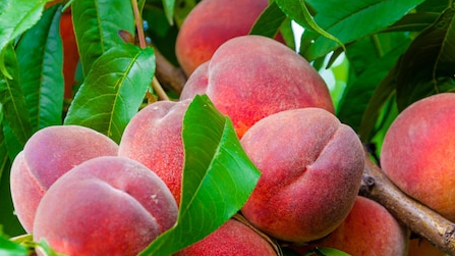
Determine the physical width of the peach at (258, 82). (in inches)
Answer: 2.9 inches
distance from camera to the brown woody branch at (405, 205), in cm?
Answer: 66.5 centimeters
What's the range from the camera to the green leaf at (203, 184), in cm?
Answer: 52.5 centimeters
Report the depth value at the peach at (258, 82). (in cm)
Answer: 62.7 centimeters
